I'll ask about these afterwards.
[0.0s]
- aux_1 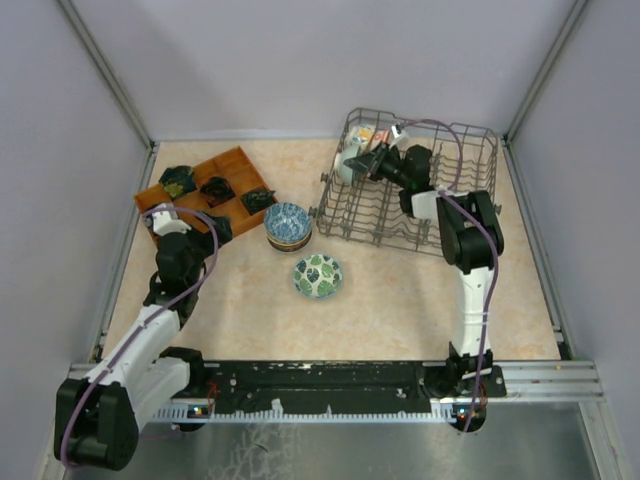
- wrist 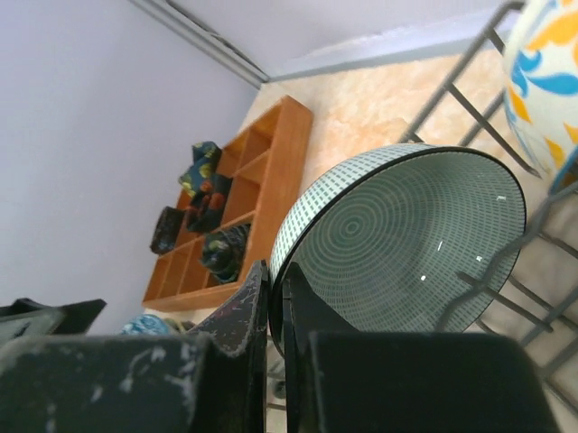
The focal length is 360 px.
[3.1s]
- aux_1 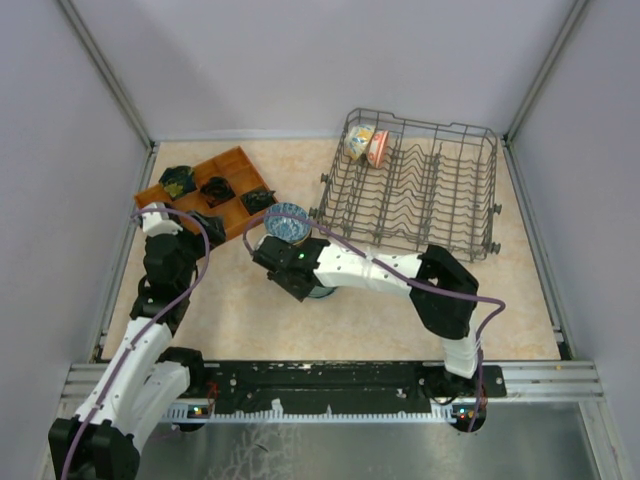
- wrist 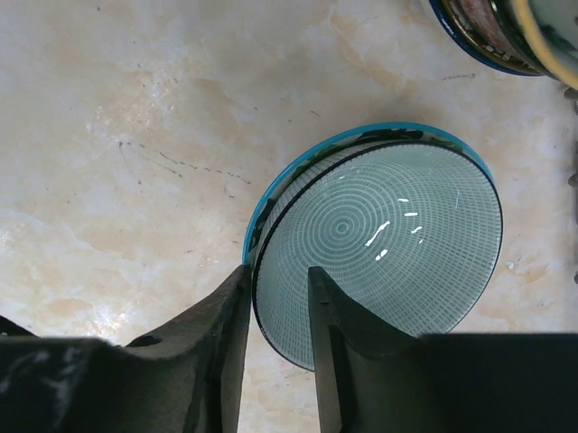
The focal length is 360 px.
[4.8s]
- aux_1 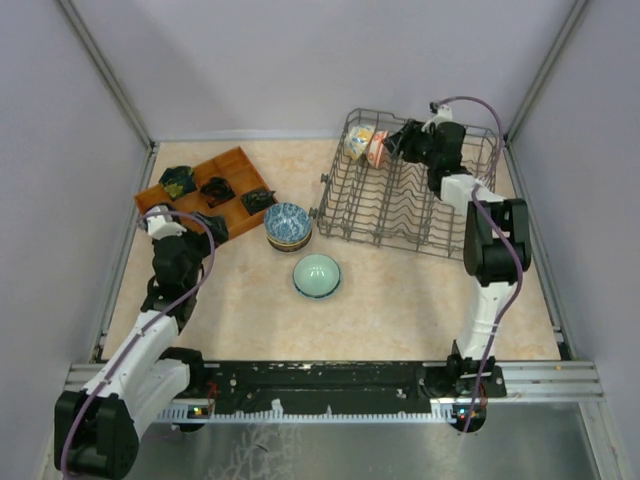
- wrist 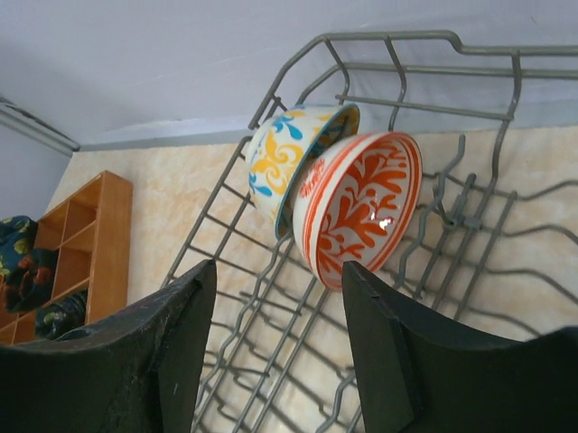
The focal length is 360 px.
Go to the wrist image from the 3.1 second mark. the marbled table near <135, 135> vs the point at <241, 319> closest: The point at <241, 319>.
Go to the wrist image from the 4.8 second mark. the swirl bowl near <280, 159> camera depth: 23.6 centimetres.
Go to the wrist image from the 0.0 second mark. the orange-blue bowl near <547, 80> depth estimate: 12.1 centimetres.
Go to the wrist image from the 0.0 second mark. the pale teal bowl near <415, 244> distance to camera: 18.3 centimetres.
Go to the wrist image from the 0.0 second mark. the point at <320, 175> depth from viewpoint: 41.0 centimetres.
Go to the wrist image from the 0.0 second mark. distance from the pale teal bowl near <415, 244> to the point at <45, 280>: 77.5 centimetres.
